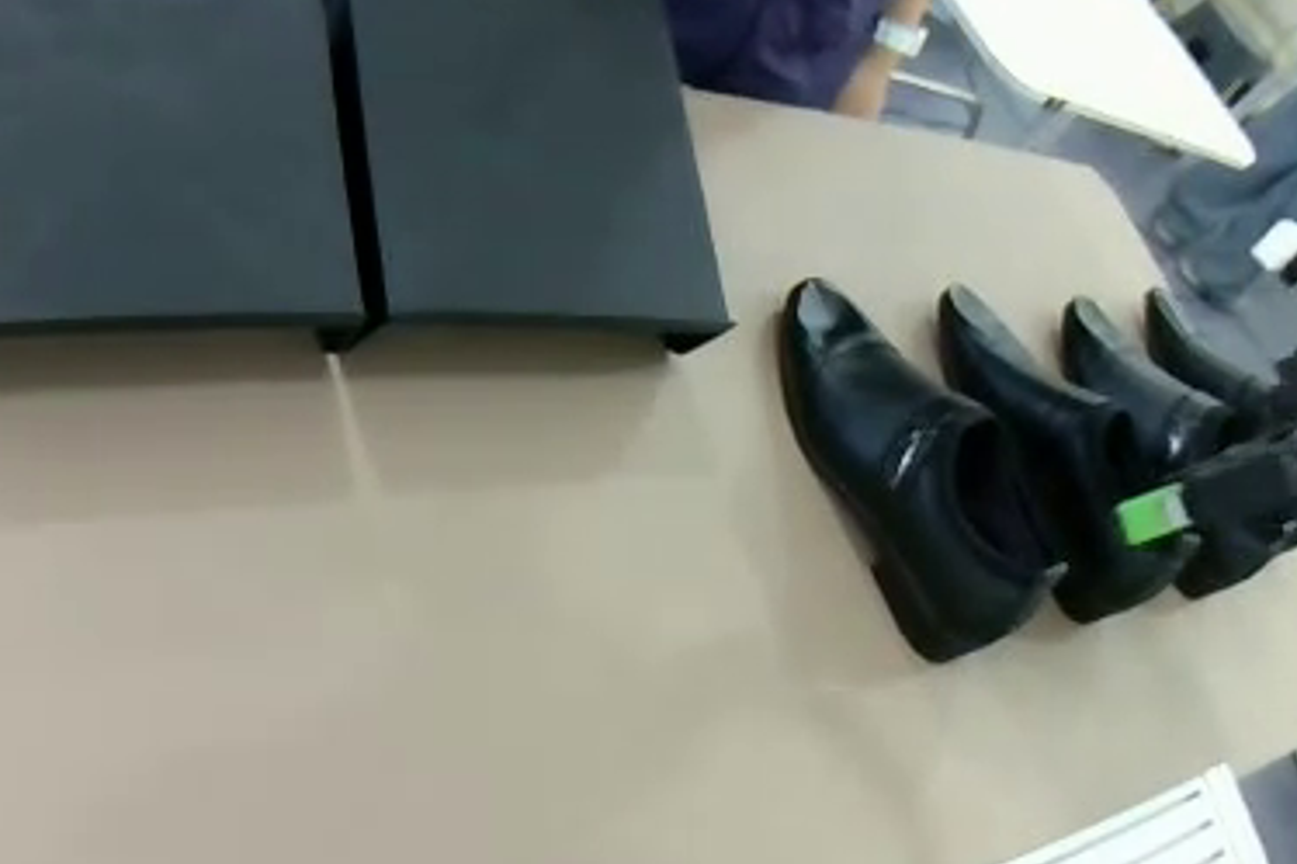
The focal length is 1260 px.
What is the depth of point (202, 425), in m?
0.59
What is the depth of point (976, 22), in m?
1.24
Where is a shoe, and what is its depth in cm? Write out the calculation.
Location: (913, 456)
Opposite edges: (835, 497), (987, 413)
Apparent size = sqrt((987 - 835)^2 + (497 - 413)^2) = 174 px
Actual size ≈ 10.6 cm
Depth = focal length * actual size / apparent size = 1260 * 10.6 / 174 = 76.8 cm
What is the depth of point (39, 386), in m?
0.55
